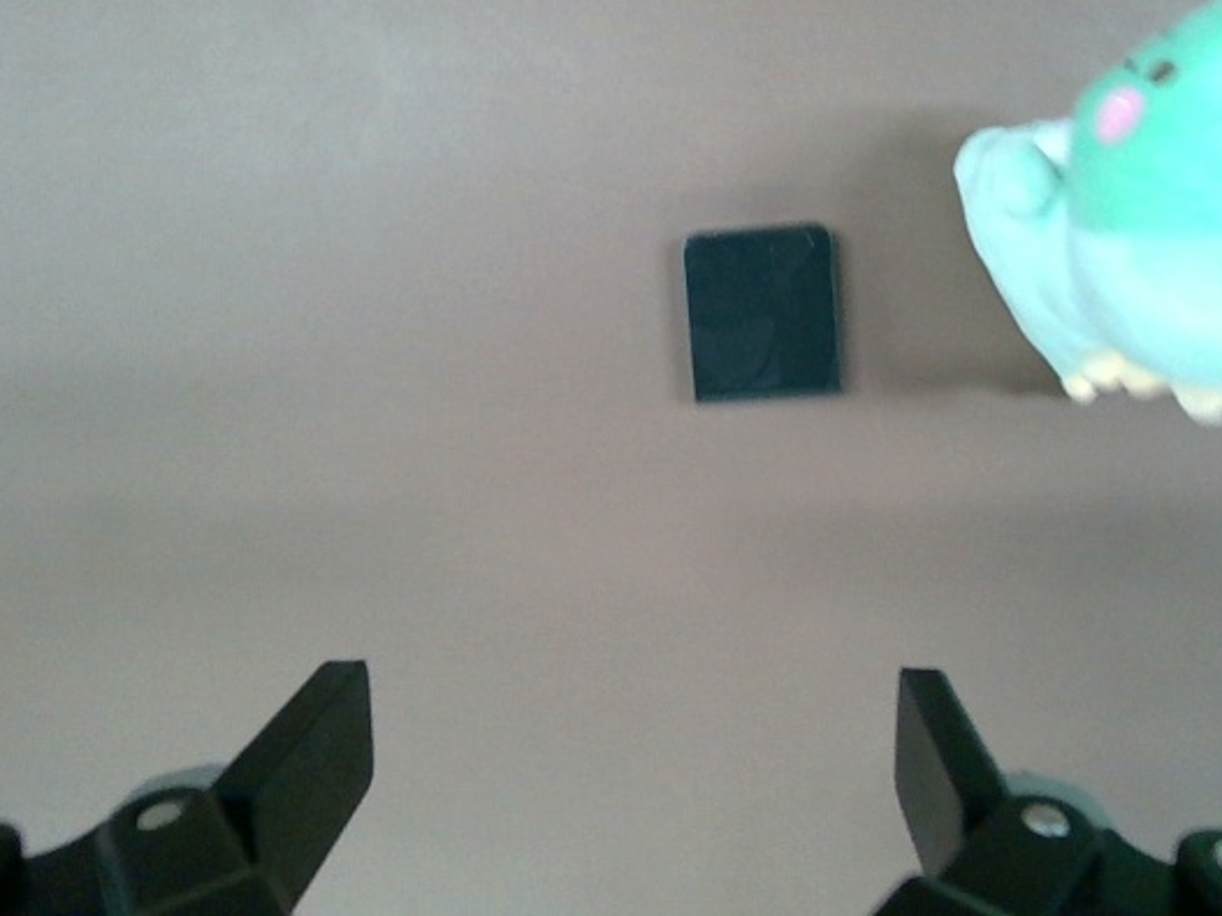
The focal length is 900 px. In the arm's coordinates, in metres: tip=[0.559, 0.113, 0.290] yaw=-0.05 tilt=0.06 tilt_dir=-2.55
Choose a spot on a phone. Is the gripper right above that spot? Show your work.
Phone: pixel (761, 311)
Going straight down, the gripper lands at: (700, 400)
Offset right in the picture ~ 0.030 m
Offset up in the picture ~ 0.044 m
Picture right, in the arm's axes = (cos(yaw), sin(yaw)) = (cos(-0.05), sin(-0.05)) = (0.999, -0.050)
Picture up, in the arm's axes = (-sin(yaw), cos(yaw)) = (0.050, 0.999)
Move = offset right * picture right + offset up * picture up = 0.030 * (0.999, -0.050) + 0.044 * (0.050, 0.999) = (0.032, 0.042) m
Goal = tip + move = (0.559, 0.113) + (0.032, 0.042) = (0.591, 0.155) m
Length of the move = sqrt(0.032**2 + 0.042**2) = 0.053 m
Lined up (within 0.02 m)? 0.053 >= 0.02, so no
